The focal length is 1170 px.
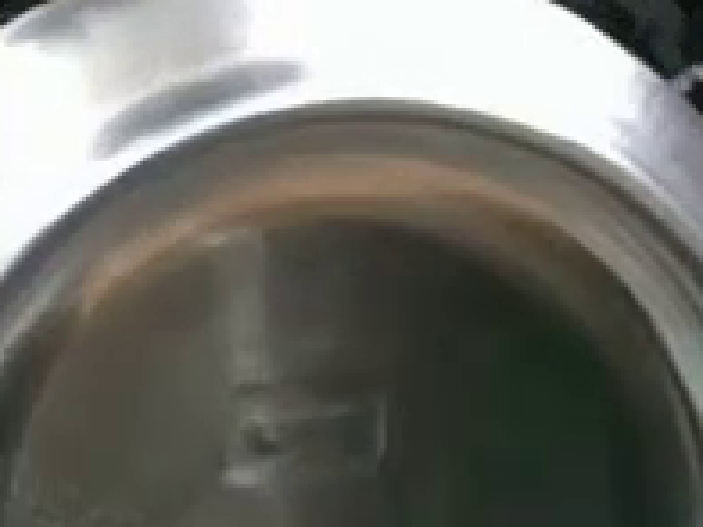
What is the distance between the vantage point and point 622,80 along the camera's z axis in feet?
0.228

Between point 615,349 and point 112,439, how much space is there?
1.09 inches

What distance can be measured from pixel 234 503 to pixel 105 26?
2.7 centimetres

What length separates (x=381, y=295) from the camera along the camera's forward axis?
0.066m

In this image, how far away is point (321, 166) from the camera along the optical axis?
2.44 inches

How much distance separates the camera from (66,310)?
60 millimetres

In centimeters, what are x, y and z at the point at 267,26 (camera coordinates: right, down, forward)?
(-0.5, -1.3, 6.3)

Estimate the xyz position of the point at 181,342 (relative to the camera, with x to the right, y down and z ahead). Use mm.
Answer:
(-9, 4, 63)

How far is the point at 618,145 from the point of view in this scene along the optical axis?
65 millimetres

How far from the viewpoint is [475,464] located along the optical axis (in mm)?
69

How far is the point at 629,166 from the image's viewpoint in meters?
0.064

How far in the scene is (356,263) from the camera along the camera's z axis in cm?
6.5

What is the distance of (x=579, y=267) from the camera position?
6.6 centimetres

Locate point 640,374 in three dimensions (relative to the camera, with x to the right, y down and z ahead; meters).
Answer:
(0.015, 0.006, 0.068)

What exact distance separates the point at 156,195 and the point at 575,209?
2.2cm
